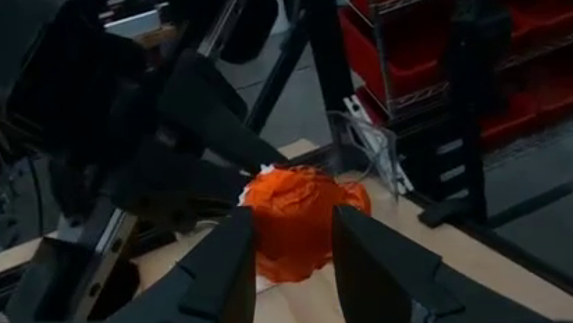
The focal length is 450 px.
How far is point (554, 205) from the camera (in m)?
1.766
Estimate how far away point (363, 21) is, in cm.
159.4
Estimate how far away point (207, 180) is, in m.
0.172
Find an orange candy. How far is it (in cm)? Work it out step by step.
Position in the image: (294, 195)
Edges: (298, 168), (321, 267)
Span in pixels = √((321 − 298)² + (267 − 168)²) = 102 px
Actual span ≈ 2.5 cm
Distance from the camera = focal length × actual span / span in pixels = 450 × 2.5 / 102 = 11.0 cm
